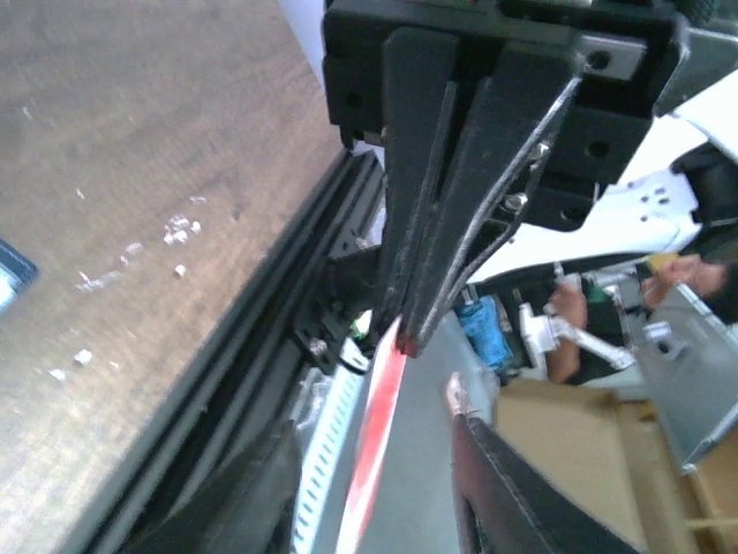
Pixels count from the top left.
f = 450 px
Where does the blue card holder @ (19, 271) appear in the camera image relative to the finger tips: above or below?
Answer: In the camera image, the blue card holder @ (19, 271) is above the finger tips.
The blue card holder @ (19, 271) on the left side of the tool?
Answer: yes
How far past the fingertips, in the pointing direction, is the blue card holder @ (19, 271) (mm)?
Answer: Close to 127 millimetres.
